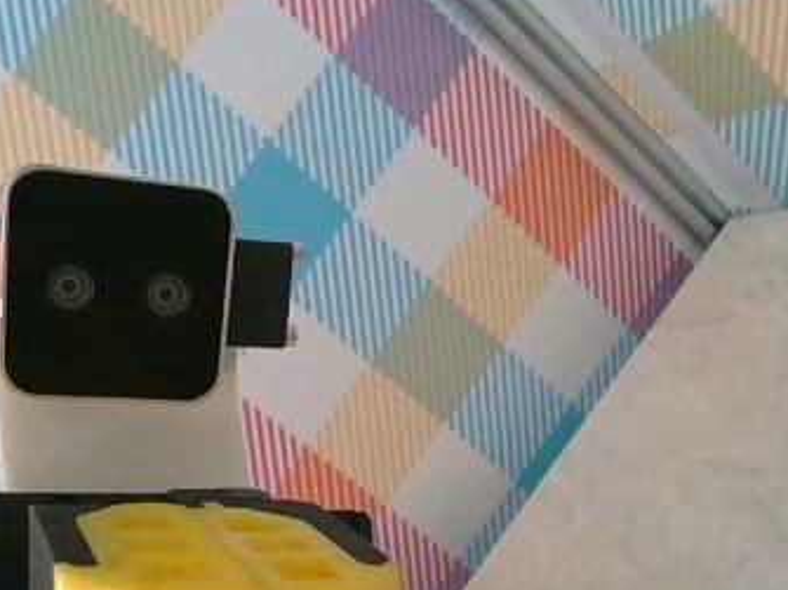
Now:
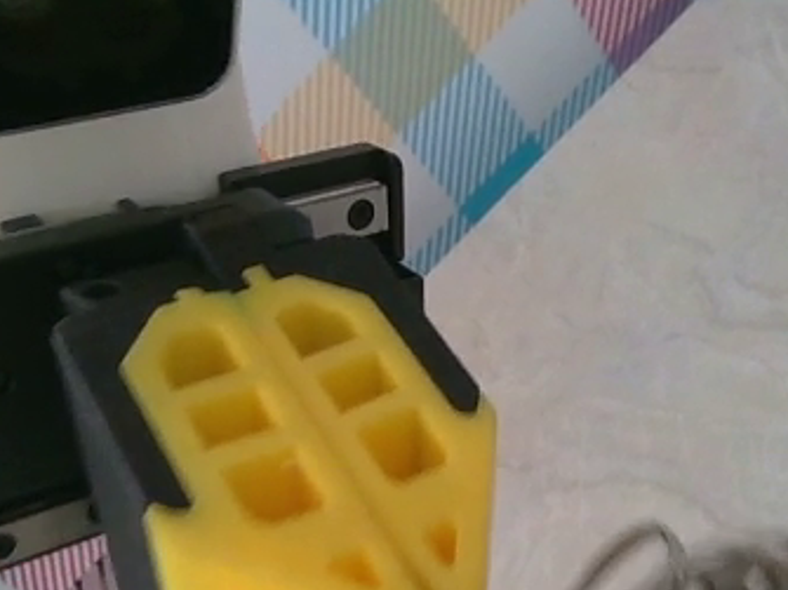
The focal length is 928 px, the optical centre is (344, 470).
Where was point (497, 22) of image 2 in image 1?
[519, 313]
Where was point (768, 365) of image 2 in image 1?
out of view
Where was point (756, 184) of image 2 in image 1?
out of view
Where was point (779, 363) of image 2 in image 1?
out of view
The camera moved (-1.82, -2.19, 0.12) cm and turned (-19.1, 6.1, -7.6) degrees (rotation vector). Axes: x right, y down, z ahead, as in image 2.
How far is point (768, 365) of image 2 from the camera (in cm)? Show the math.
In image 1: out of view, so can't triangulate
Depth: about 47.8 cm
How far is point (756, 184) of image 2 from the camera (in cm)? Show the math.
In image 1: out of view, so can't triangulate
Depth: about 55.6 cm
